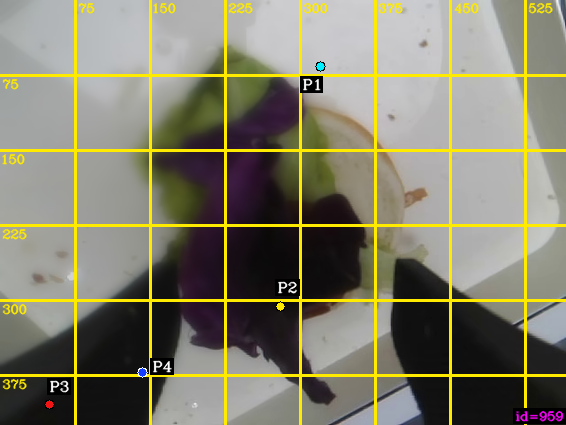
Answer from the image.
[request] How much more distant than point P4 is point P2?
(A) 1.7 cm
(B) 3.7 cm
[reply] B
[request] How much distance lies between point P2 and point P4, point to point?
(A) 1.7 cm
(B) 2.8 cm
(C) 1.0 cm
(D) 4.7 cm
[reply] D
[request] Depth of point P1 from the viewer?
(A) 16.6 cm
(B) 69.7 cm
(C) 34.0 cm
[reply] A
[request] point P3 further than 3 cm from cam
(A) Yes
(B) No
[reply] A
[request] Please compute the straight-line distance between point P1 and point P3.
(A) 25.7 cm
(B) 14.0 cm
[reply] B
